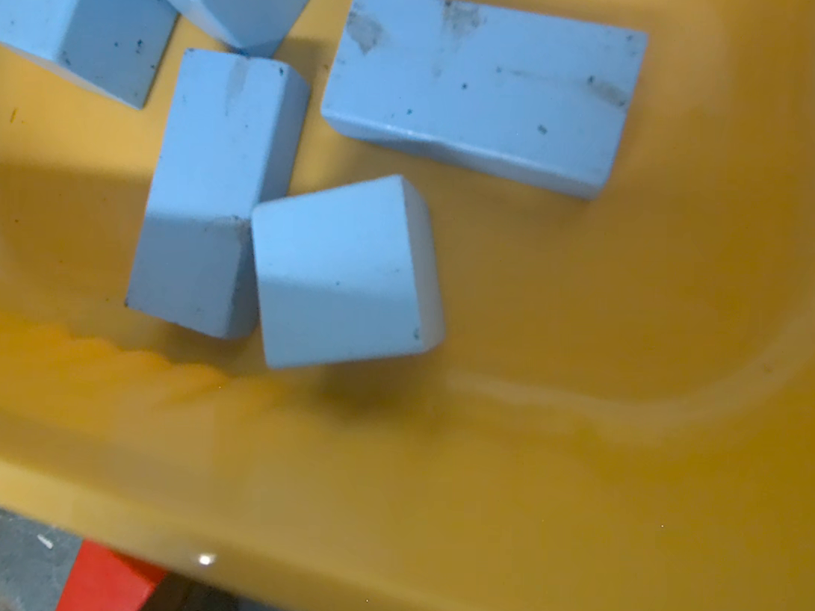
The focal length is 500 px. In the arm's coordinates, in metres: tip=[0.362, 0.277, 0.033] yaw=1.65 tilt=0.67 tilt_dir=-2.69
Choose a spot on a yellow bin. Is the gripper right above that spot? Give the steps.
Yellow bin: at (527, 525)
Going straight down, the gripper lands at: (391, 506)
Gap right in the picture ≈ 0.028 m
Gap up in the picture ≈ 0.014 m (measured in the arm's xy plane; from this camera angle, the point appears below the landing spot)
Picture right, in the arm's axes = (cos(yaw), sin(yaw)) = (cos(1.65), sin(1.65)) = (-0.079, 0.997)
Picture up, in the arm's axes = (-sin(yaw), cos(yaw)) = (-0.997, -0.079)
Move = gap right × picture right + gap up × picture up = 0.028 × (-0.079, 0.997) + 0.014 × (-0.997, -0.079) = (-0.016, 0.027) m
Goal = tip + move = (0.362, 0.277) + (-0.016, 0.027) = (0.346, 0.304) m
Distance to move = √((-0.016)² + 0.027²) = 0.031 m
Lined up (within 0.02 m)? 0.031 ≥ 0.02, so no
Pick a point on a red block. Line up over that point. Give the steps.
Red block: at (108, 587)
Going straight down, the gripper lands at: (391, 506)
Gap right in the picture ≈ -0.053 m
Gap up in the picture ≈ -0.011 m
Picture right, in the arm's axes = (cos(yaw), sin(yaw)) = (cos(1.65), sin(1.65)) = (-0.079, 0.997)
Picture up, in the arm's axes = (-sin(yaw), cos(yaw)) = (-0.997, -0.079)
Move = gap right × picture right + gap up × picture up = -0.053 × (-0.079, 0.997) + (-0.011) × (-0.997, -0.079) = (0.015, -0.052) m
Goal = tip + move = (0.362, 0.277) + (0.015, -0.052) = (0.377, 0.225) m
Distance to move = √(0.015² + (-0.052)²) = 0.054 m
Lined up already (within 0.02 m)? 0.054 ≥ 0.02, so no
